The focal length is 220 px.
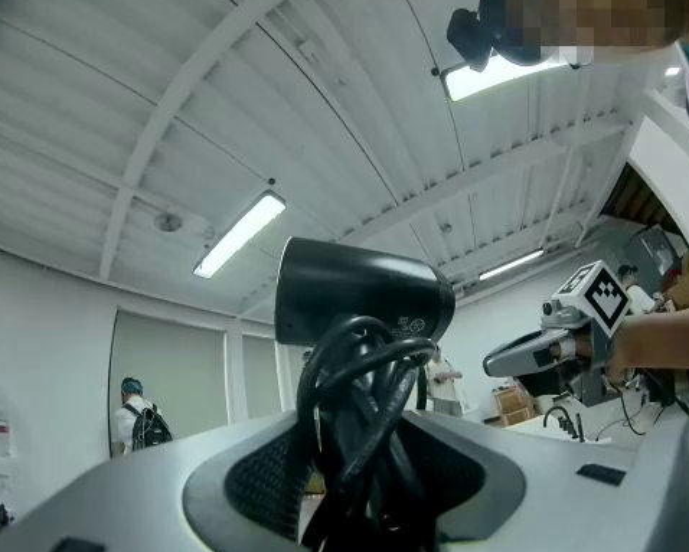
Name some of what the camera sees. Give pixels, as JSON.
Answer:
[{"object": "black cord", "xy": [363, 411]}]

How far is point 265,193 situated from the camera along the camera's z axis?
1.450 meters

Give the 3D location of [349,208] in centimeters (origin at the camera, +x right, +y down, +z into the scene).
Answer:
(4.6, -68.1, 216.2)

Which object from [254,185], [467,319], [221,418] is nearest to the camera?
[254,185]

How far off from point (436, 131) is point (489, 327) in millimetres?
4089

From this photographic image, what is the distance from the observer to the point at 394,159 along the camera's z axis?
1761mm

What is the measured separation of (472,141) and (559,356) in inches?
86.25

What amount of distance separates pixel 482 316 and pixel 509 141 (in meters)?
3.634

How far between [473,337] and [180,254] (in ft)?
17.216

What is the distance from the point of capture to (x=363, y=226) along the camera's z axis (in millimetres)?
2372

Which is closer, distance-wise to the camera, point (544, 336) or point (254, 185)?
point (544, 336)

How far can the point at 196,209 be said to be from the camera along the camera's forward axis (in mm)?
1741

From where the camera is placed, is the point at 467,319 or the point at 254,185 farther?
the point at 467,319

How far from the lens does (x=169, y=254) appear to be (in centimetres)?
208.1

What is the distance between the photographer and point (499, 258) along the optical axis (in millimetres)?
3576

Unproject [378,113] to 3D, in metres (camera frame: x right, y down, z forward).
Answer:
(0.223, -1.188, 1.402)

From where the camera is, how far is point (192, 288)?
8.901 ft

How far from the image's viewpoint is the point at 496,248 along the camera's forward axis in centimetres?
317.8
